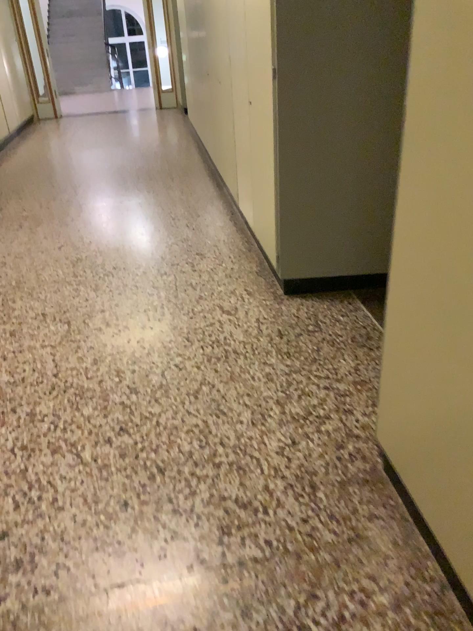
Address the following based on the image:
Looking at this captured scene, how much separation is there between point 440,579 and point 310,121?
198 cm

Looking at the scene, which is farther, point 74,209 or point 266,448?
point 74,209

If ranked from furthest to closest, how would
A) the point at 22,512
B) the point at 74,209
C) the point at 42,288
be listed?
the point at 74,209
the point at 42,288
the point at 22,512

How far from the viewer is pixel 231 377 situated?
7.58 feet

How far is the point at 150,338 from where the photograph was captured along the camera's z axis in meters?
2.63

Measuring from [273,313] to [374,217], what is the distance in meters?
0.73

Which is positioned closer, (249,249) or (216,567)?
(216,567)

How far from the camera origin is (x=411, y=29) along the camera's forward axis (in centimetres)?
115

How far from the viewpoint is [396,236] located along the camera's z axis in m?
1.37

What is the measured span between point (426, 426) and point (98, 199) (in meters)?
4.06

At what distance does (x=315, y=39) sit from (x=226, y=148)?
6.70 feet

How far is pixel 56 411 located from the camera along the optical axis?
218 centimetres

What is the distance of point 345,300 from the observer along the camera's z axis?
2869 mm

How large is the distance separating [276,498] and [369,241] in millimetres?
1609

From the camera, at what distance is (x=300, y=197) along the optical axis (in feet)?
8.84

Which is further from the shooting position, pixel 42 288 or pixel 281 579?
pixel 42 288

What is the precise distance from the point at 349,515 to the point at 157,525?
0.60m

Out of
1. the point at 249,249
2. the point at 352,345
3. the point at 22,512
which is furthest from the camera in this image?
the point at 249,249

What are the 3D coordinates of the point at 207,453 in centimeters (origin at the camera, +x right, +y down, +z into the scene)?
(-10, 53, 191)

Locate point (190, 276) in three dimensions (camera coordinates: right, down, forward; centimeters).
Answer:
(-28, -20, 324)

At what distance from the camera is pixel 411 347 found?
4.48 ft

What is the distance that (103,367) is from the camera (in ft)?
7.99

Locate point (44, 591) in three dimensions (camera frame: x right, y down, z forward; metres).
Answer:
(-0.54, 0.80, 1.48)
